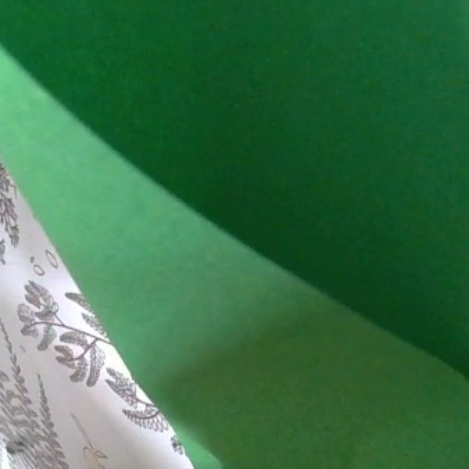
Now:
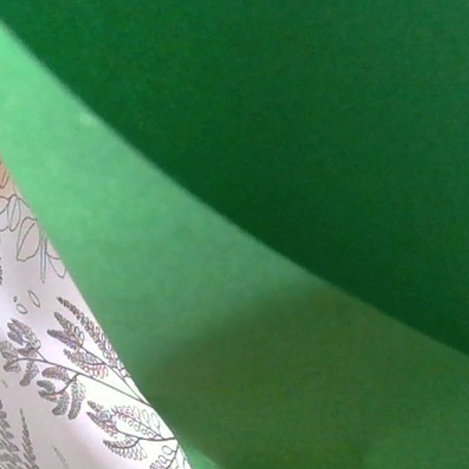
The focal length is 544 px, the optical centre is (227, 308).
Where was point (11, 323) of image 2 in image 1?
[29, 286]
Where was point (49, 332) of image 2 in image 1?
[67, 295]
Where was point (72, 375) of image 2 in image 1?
[91, 340]
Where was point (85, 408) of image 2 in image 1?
[104, 375]
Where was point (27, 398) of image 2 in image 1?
[44, 364]
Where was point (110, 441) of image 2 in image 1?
[130, 411]
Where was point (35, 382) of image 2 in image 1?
[53, 347]
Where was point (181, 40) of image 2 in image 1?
moved
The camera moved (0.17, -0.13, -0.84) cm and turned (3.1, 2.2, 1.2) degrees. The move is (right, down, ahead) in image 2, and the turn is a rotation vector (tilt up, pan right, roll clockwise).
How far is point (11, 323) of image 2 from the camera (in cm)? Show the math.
In image 1: (29, 286)
Lens distortion: small
Corrected for the turn = (29, 286) rotated by (-3.1, -2.2, -1.2) degrees = (5, 320)
Shift in x = 5 - 11 = -6 px, too small to triangulate
Depth ~ 14.9 cm
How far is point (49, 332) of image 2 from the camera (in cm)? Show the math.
In image 1: (67, 295)
Lens distortion: small
Corrected for the turn = (67, 295) rotated by (-3.1, -2.2, -1.2) degrees = (44, 328)
Shift in x = 44 - 49 = -5 px, too small to triangulate
Depth ~ 13.3 cm
